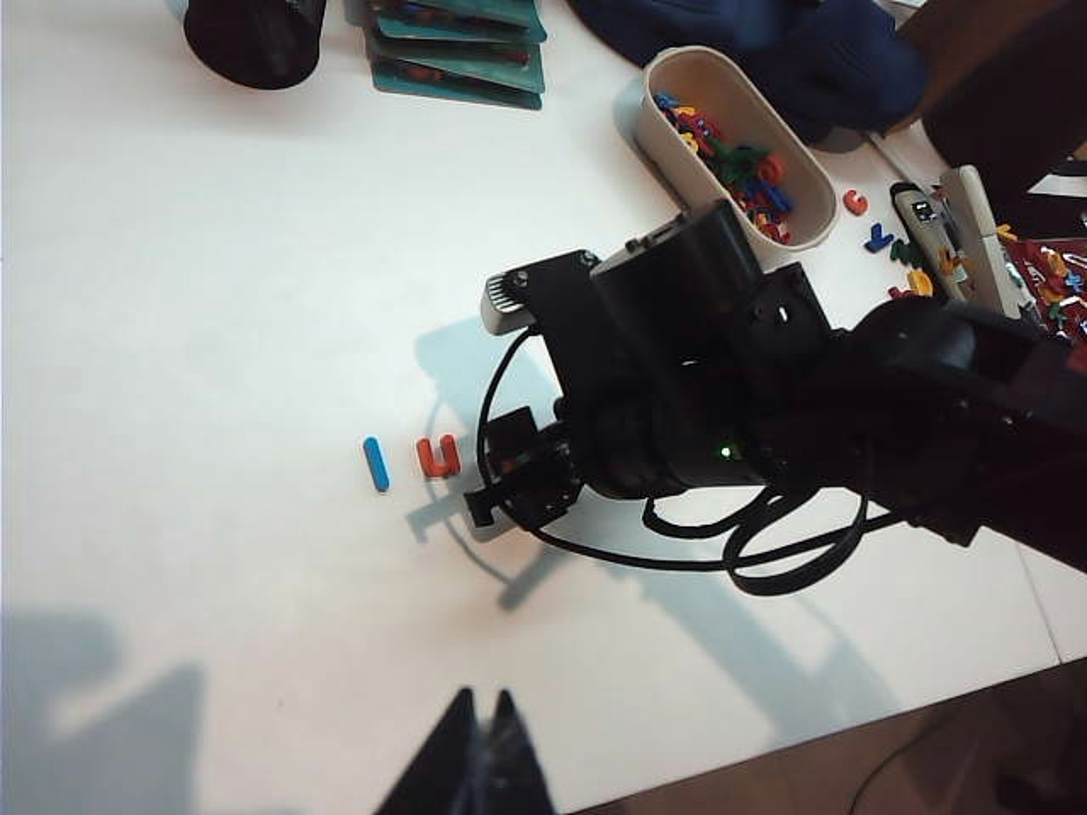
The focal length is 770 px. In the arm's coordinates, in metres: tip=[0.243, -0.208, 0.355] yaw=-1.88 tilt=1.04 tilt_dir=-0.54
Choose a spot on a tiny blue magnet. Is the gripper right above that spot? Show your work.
Tiny blue magnet: at (371, 449)
Spot straight below the gripper: (275, 791)
Error right in the image ~ 0.017 m
Error up in the image ~ 0.173 m
Image right, in the arm's axes = (cos(yaw), sin(yaw)) = (cos(-1.88), sin(-1.88)) = (-0.304, -0.953)
Image up, in the arm's axes = (-sin(yaw), cos(yaw)) = (0.953, -0.304)
Move = error right * image right + error up * image up = 0.017 * (-0.304, -0.953) + 0.173 * (0.953, -0.304) = (0.160, -0.069) m
Goal = tip + move = (0.243, -0.208) + (0.160, -0.069) = (0.403, -0.277) m
Distance to move = sqrt(0.160**2 + (-0.069)**2) = 0.174 m
Lined up (within 0.02 m)? 0.174 >= 0.02, so no
